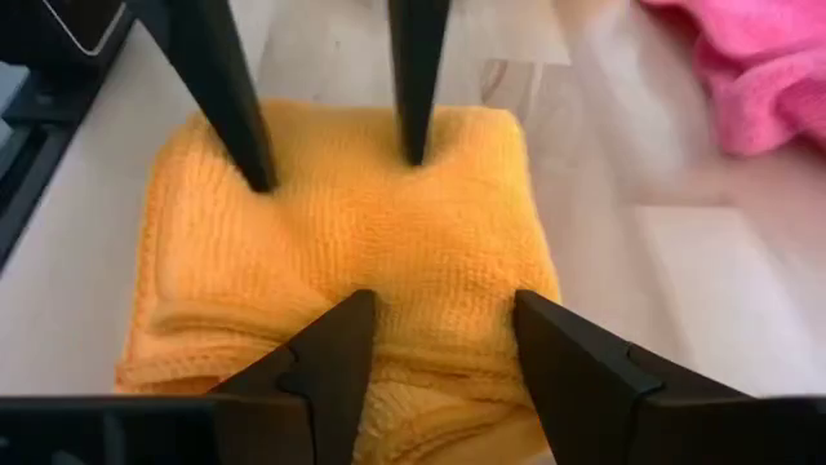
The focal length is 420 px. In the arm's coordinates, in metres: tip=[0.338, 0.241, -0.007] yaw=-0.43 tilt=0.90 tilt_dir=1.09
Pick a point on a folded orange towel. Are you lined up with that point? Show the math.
Folded orange towel: at (363, 246)
Going straight down, the gripper lands at: (450, 306)
Offset right in the picture ≈ -0.023 m
Offset up in the picture ≈ 0.014 m
Picture right, in the arm's axes = (cos(yaw), sin(yaw)) = (cos(-0.43), sin(-0.43)) = (0.909, -0.417)
Picture up, in the arm's axes = (-sin(yaw), cos(yaw)) = (0.417, 0.909)
Move = offset right × picture right + offset up × picture up = -0.023 × (0.909, -0.417) + 0.014 × (0.417, 0.909) = (-0.015, 0.022) m
New position = tip + move = (0.338, 0.241) + (-0.015, 0.022) = (0.323, 0.263) m
Distance to move = √((-0.015)² + 0.022²) = 0.027 m
Lined up (within 0.02 m)? 0.027 ≥ 0.02, so no
